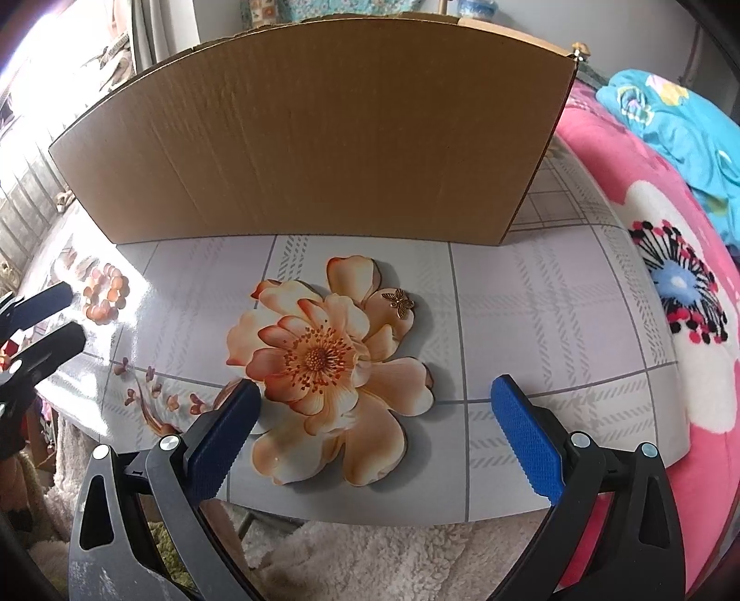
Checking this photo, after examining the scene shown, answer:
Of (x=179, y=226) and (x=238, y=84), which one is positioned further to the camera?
(x=179, y=226)

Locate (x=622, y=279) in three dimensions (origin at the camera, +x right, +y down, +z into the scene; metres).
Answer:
(0.133, -0.013, 0.112)

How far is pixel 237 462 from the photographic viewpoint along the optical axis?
0.089m

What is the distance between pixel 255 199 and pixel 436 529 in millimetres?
159

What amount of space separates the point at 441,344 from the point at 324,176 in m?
0.086

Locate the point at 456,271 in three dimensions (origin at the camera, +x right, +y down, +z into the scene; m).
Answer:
(0.038, -0.016, 0.134)

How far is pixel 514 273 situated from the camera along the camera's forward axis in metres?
0.130

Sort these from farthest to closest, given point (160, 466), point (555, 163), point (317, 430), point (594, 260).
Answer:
point (555, 163) → point (594, 260) → point (317, 430) → point (160, 466)

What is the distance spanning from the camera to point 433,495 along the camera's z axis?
0.282 ft

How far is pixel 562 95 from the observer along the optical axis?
0.206ft

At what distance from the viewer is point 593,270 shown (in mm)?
120

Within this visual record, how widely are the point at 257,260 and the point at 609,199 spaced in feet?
0.866

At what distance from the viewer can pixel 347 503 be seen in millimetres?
84

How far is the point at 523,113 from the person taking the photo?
7.4 cm

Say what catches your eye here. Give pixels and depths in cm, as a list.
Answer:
- brooch [400, 302]: 12.6 cm

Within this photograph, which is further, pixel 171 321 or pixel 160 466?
pixel 171 321

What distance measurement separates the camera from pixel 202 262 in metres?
0.137

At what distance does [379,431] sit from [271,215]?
0.364 ft
